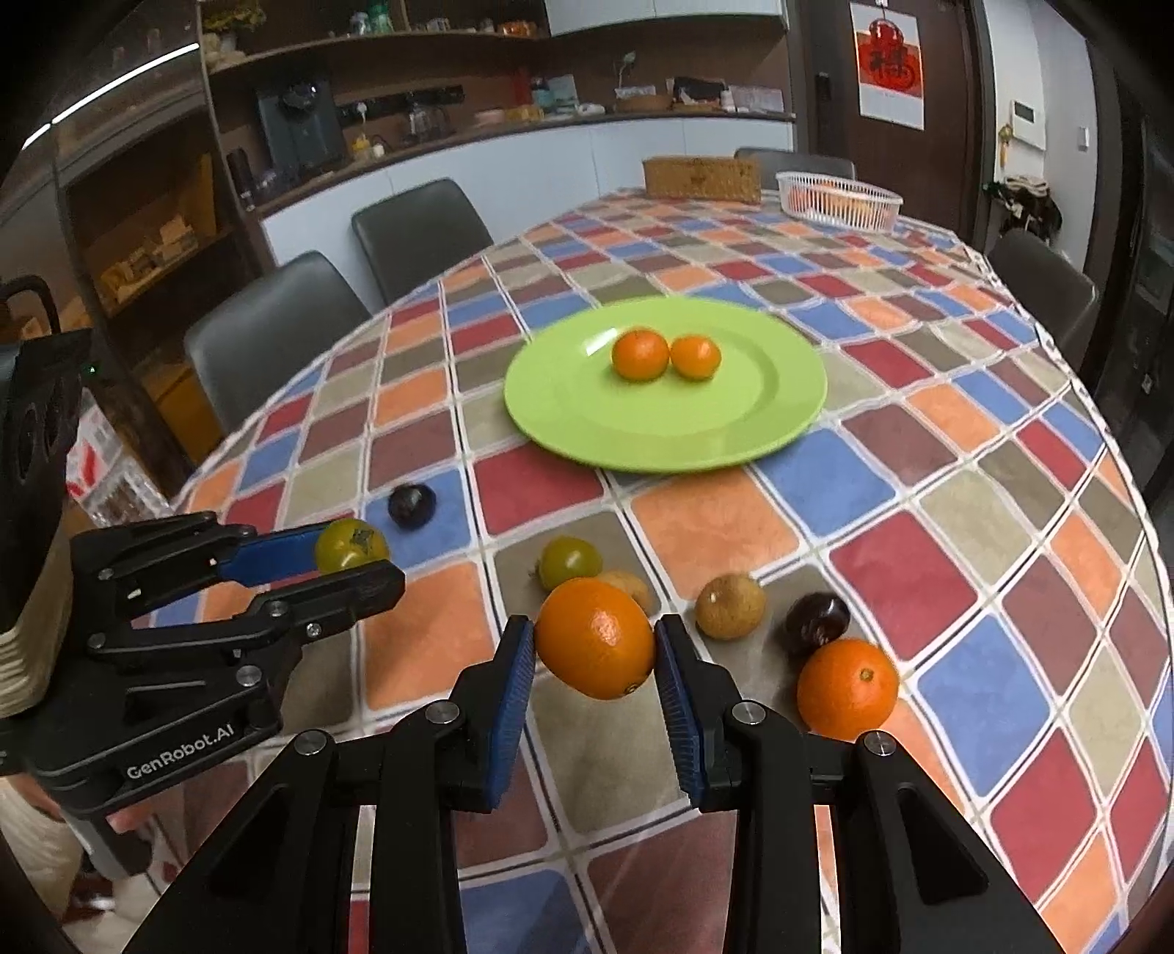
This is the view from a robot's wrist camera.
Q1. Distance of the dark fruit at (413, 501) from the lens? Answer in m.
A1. 0.234 m

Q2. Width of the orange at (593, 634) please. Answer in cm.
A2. 3.2 cm

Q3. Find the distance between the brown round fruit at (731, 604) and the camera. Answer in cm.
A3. 16.4 cm

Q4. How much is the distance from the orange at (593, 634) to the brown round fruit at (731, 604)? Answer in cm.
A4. 7.9 cm

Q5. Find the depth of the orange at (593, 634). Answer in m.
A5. 0.105 m

